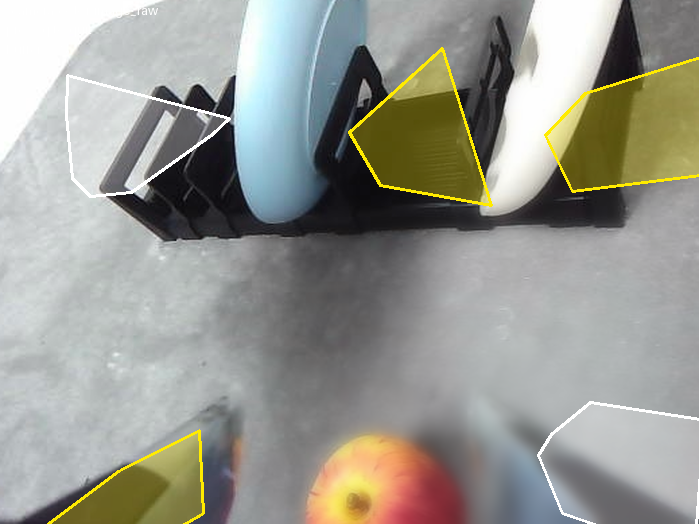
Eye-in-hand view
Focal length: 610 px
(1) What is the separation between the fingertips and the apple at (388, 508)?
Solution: 14.7 cm
